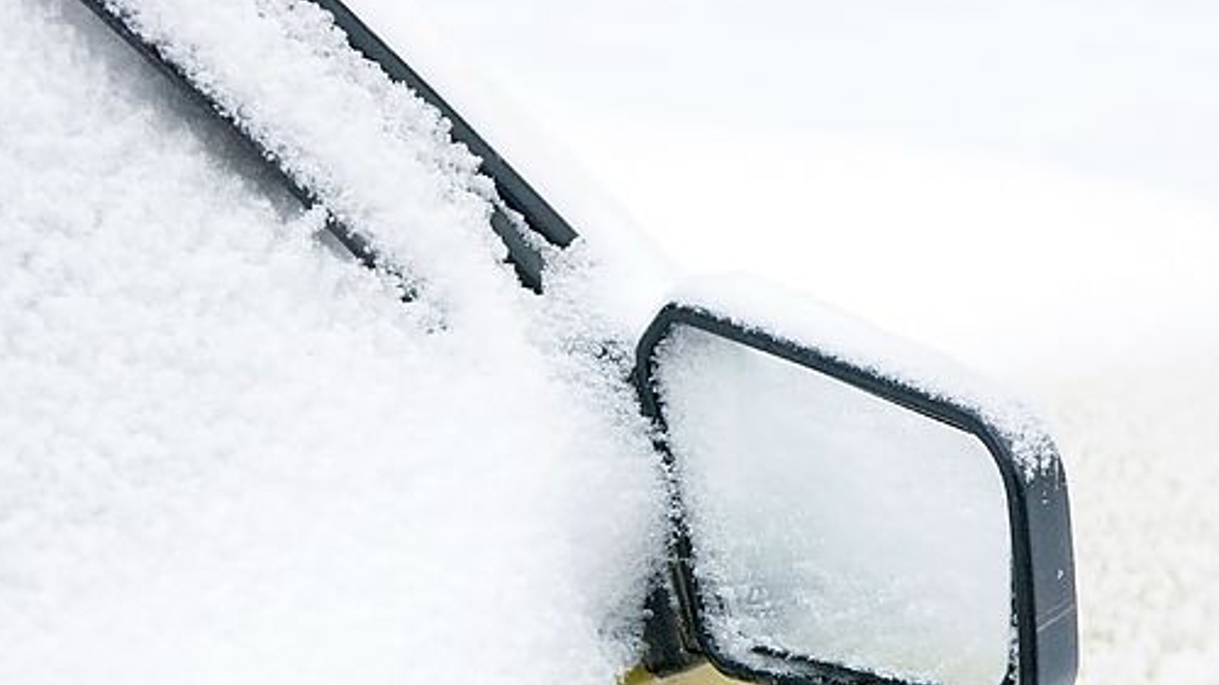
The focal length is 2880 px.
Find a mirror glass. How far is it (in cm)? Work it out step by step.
Pixel: (837, 520)
Opposite edges: (657, 364), (1008, 666)
Apparent size = sqrt((1008 - 657)**2 + (666 - 364)**2) = 463 px
True size ~ 17.1 cm
Distance from the camera = focal length * true size / apparent size = 2880 * 17.1 / 463 = 106.4 cm
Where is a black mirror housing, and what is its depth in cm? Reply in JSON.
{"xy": [820, 532], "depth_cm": 106.1}
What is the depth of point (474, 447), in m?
1.047
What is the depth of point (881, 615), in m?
1.062
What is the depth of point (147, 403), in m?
1.001
